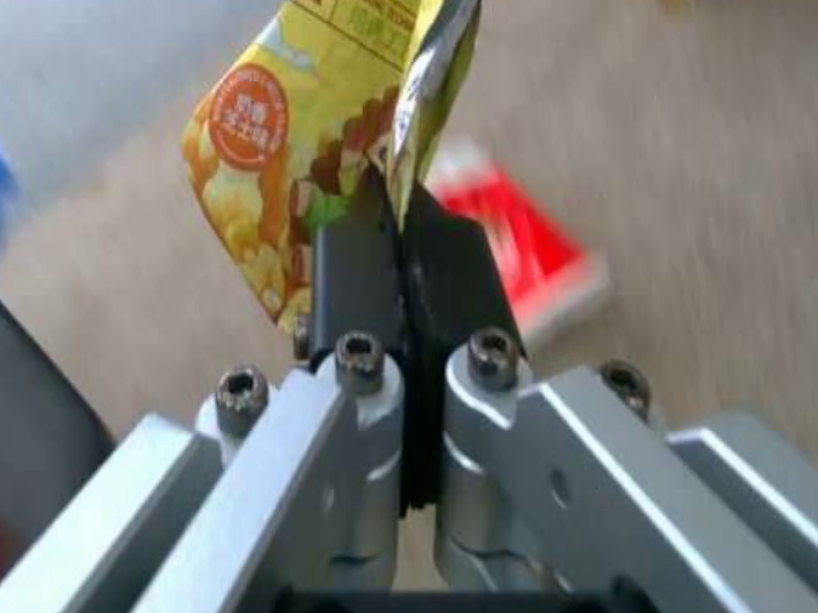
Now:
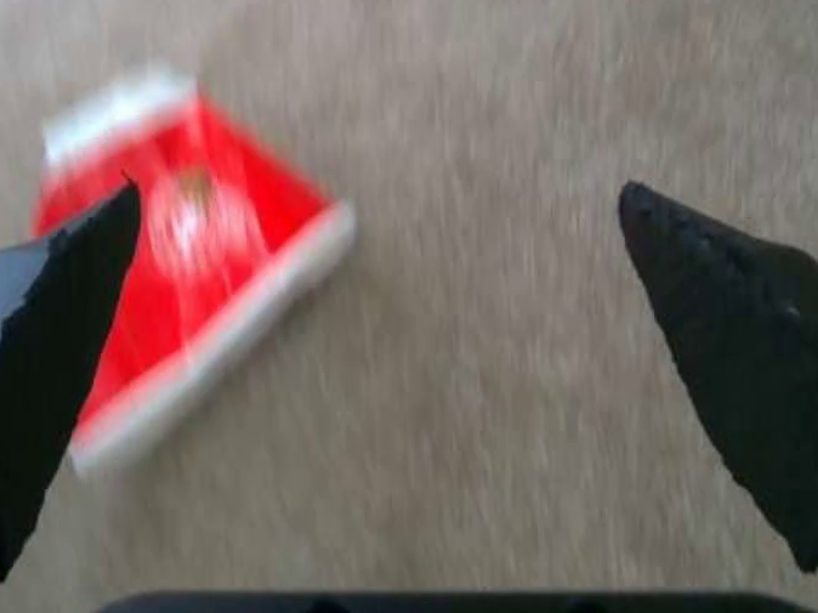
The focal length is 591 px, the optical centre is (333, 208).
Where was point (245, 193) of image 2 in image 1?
[531, 239]
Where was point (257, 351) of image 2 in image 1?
[531, 355]
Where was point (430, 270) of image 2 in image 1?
[673, 318]
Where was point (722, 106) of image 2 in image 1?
out of view
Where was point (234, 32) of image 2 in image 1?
[502, 130]
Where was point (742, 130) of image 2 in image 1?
out of view
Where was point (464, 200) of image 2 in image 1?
[704, 272]
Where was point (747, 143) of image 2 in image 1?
out of view
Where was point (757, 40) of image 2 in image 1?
out of view
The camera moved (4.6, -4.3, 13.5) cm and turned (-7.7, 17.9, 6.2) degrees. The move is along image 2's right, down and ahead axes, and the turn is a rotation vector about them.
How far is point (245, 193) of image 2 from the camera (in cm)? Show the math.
Match in image 1: (531, 239)
Lens distortion: small
With the camera's turn undone = (531, 239) rotated by (7.7, -17.9, -6.2) degrees = (338, 149)
Disparity in x = 338 - 245 = 93 px
Pixels from centre = 338 - 333 = 5 px
Depth = (focal length * move right - pixels from centre * move ahead) / disparity = (591 * 4.6 - 5 * 13.5) / 93 = (2718.6 - 67.5) / 93 = 2651.1 / 93 = 28.5 cm
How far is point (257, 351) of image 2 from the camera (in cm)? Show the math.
Match in image 1: (531, 355)
Lens distortion: small, but non-square pixels can throw off triangulation
Depth by eye ~ 29.5 cm
